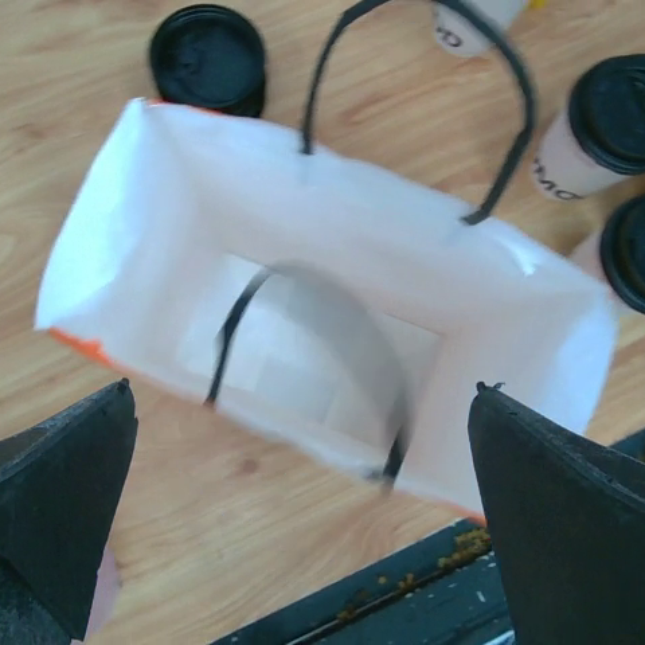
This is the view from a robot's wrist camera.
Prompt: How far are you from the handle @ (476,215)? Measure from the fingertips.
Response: 138 mm

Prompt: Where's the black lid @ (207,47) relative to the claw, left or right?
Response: left

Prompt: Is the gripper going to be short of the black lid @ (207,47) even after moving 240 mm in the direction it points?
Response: yes

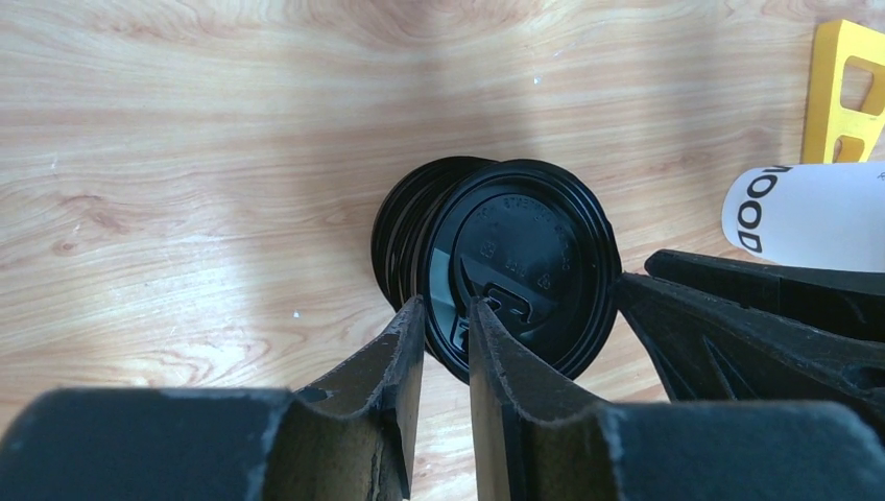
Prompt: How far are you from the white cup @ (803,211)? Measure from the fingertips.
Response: 252 mm

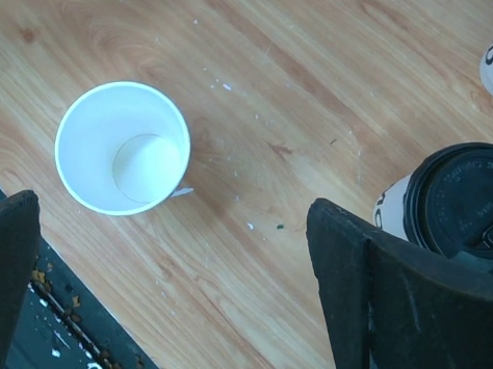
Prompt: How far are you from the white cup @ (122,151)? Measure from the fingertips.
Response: 252 mm

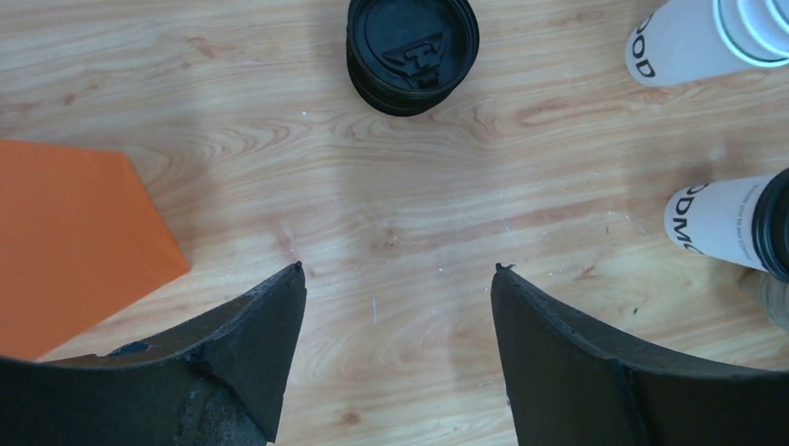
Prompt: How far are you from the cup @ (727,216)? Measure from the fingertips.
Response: 309 mm

